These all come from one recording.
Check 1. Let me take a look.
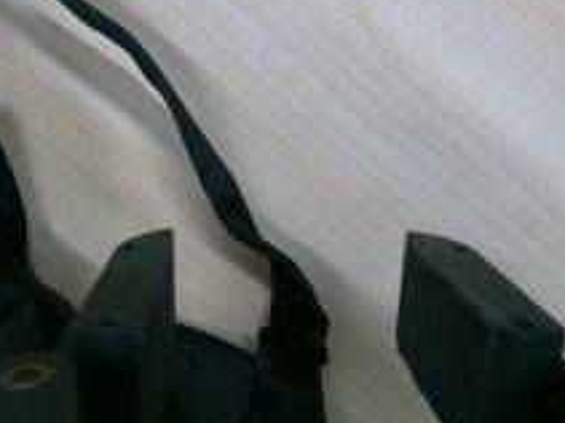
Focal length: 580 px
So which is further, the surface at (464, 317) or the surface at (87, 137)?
the surface at (87, 137)
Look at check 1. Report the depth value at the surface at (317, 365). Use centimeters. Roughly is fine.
12 centimetres
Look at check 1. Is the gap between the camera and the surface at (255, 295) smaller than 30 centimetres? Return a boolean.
true
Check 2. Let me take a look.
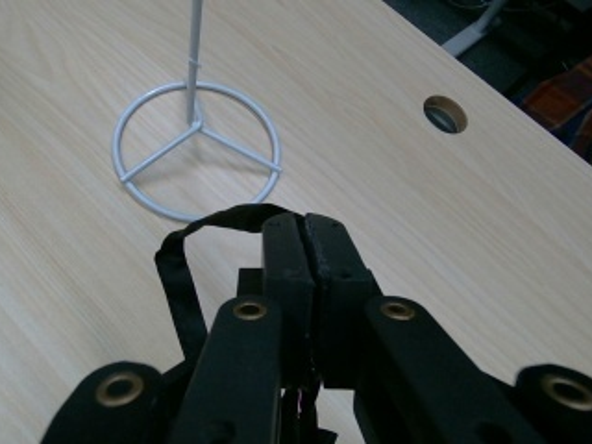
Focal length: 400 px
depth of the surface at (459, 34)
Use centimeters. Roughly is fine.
150 centimetres
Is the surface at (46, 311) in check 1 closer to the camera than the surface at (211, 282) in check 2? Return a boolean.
true
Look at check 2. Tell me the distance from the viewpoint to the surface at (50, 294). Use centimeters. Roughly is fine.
25 centimetres
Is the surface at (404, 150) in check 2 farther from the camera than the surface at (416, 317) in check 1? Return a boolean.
true
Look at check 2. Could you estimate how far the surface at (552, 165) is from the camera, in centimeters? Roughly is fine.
44 centimetres
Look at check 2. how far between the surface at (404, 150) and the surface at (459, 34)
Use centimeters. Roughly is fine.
136 centimetres
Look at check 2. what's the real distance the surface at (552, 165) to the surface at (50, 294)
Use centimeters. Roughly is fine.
48 centimetres
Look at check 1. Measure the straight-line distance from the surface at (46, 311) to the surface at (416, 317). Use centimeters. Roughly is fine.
6 centimetres
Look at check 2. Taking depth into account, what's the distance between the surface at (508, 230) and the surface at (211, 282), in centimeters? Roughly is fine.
28 centimetres
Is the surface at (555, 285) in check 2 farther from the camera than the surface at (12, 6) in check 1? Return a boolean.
true
